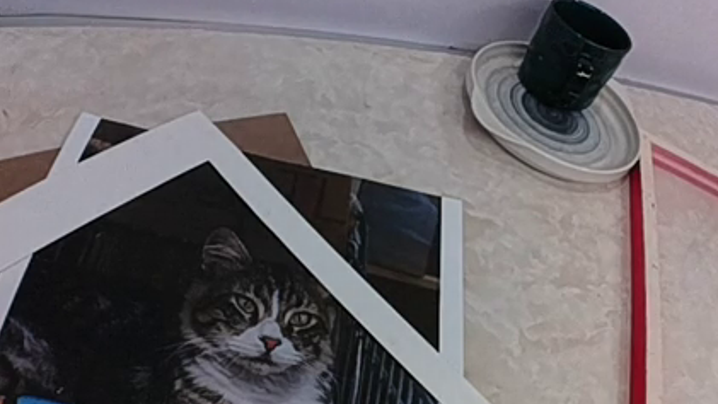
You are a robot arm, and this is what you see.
> Before I pick it up, is the dark cup wider than 6.2 inches?
(1) Yes
(2) No
(2)
